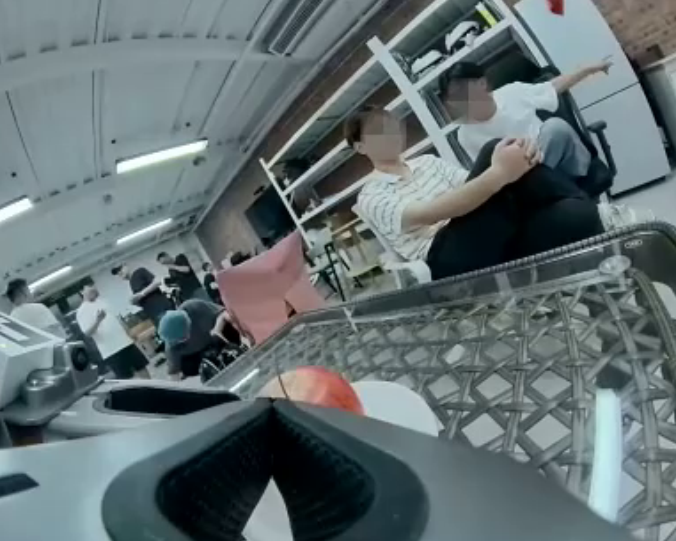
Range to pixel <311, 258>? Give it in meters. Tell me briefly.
Somewhere near 3.2 m.
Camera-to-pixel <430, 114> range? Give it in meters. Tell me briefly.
1.9 m, roughly.
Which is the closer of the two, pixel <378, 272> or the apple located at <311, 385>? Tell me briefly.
The apple located at <311, 385>, by the look of it.
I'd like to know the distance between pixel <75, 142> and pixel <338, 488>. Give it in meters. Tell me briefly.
About 3.2 m, straight-line.
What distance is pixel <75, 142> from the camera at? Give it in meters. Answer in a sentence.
The depth is 1.6 m.
